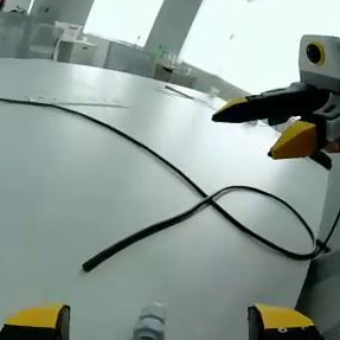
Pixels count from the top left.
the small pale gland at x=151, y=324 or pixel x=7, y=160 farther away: Pixel x=7, y=160
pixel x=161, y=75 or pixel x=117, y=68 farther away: Pixel x=161, y=75
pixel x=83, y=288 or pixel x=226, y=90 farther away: Pixel x=226, y=90
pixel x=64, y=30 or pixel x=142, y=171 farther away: Pixel x=64, y=30
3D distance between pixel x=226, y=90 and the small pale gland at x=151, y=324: 280.4 cm
